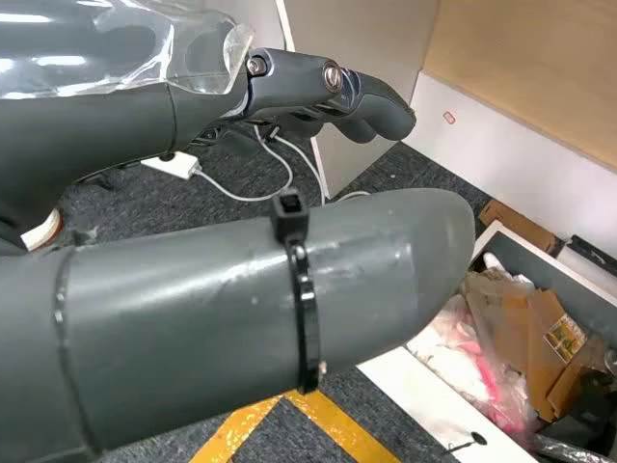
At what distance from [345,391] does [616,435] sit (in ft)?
1.28

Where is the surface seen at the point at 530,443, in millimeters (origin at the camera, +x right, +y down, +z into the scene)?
(314, 299, 581)

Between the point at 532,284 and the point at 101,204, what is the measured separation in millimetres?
877

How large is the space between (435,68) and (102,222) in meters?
0.76

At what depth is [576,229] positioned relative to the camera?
2.700 ft

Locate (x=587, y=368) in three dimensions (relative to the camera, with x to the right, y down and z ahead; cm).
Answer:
(45.6, 22.5, 67.4)

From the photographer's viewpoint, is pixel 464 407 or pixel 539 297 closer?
pixel 464 407

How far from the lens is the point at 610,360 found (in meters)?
0.69

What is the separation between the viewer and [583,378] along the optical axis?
661 millimetres

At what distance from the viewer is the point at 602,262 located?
79.5cm

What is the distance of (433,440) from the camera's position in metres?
0.65

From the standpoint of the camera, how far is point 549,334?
0.69 metres

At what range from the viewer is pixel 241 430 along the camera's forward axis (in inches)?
25.67

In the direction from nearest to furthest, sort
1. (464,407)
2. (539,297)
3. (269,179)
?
(464,407) → (539,297) → (269,179)

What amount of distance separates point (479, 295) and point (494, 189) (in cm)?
32.8

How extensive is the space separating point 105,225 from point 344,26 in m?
0.61

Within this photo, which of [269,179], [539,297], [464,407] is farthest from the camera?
[269,179]

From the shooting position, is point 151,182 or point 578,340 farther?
point 151,182

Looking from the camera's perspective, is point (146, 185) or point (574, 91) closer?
point (574, 91)

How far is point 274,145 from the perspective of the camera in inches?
40.23

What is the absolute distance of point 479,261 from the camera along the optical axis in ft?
2.58

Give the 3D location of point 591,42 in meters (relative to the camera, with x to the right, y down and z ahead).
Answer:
(0.428, -0.285, 0.628)

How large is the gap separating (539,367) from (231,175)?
713 mm
